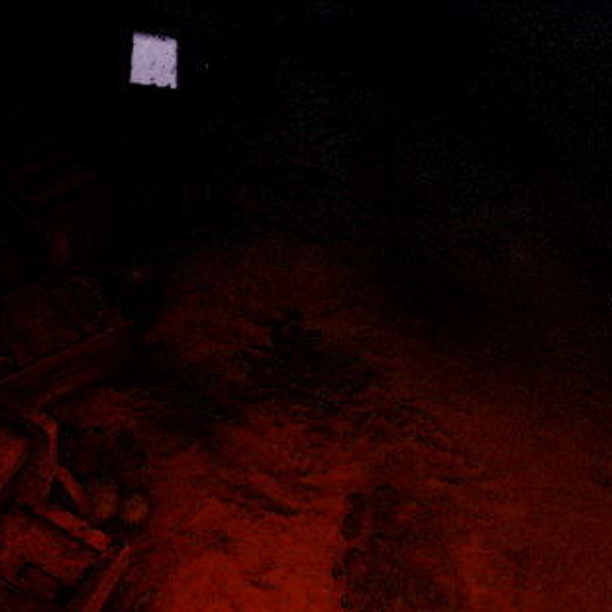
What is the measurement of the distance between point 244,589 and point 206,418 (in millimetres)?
1246

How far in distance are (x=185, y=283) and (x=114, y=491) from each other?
6.96 ft

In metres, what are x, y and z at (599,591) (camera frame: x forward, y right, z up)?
(4.72, 2.05, -2.05)

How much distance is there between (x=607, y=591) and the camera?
4742mm

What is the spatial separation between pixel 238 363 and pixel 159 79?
4.08 metres

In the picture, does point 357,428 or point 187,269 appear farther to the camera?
point 187,269

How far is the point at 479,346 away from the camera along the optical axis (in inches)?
237

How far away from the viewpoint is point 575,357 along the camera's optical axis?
6269mm

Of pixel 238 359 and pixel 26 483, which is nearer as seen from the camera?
pixel 26 483

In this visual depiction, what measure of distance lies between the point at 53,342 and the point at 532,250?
5.26 metres

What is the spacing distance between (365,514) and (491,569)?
0.94 meters

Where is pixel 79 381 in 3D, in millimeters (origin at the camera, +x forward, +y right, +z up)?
(4349, -1654, -553)

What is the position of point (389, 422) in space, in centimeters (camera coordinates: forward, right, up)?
(512, 63, -95)

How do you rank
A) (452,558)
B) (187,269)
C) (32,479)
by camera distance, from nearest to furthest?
(32,479)
(452,558)
(187,269)

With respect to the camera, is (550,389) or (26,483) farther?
(550,389)

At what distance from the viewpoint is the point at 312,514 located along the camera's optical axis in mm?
4427

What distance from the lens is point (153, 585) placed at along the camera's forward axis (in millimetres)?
3780

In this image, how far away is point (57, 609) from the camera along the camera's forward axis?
8.84ft

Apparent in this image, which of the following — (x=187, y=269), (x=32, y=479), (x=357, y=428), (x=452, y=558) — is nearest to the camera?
(x=32, y=479)

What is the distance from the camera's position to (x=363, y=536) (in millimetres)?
4418

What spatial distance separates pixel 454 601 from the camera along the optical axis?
4.33 metres

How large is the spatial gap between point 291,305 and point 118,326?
1.84m

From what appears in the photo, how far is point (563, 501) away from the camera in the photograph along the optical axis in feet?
16.9
